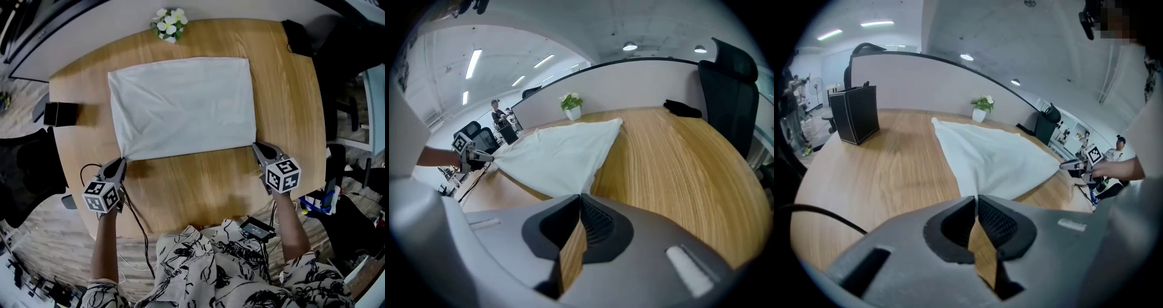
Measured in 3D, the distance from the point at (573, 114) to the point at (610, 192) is 17.3 inches.
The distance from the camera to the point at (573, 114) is 18.6 inches.
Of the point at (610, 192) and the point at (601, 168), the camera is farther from the point at (601, 168).
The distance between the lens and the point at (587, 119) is 17.5 inches.
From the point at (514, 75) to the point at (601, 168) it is 260.3 inches.
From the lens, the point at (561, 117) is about 24.0 inches away.
